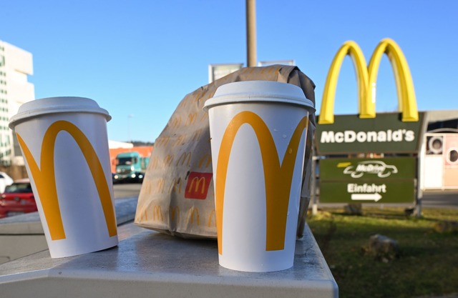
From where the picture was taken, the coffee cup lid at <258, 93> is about 38.2 cm away.
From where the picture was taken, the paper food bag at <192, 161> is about 49.4 cm away.
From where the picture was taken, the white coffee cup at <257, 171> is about 38.6 cm away.
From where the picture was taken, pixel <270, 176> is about 38.6 cm away.
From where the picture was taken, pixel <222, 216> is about 40.3 cm away.
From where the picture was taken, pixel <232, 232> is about 39.6 cm away.
